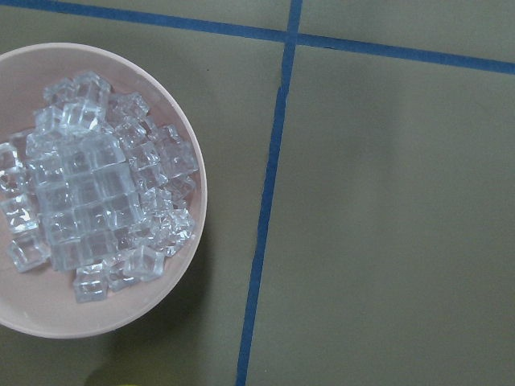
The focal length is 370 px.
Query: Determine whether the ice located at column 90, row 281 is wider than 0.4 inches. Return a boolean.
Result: True
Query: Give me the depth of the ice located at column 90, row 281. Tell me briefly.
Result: Depth: 11.9 inches.
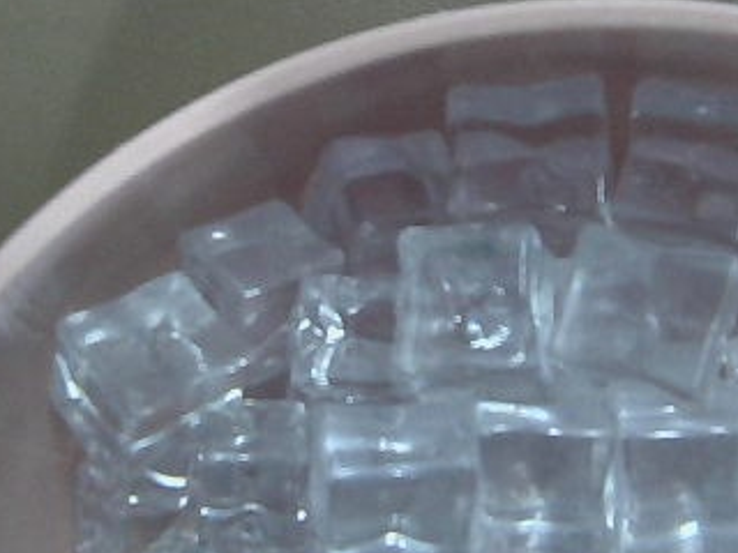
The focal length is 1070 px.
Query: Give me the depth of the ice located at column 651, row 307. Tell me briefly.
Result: Depth: 6.4 inches.
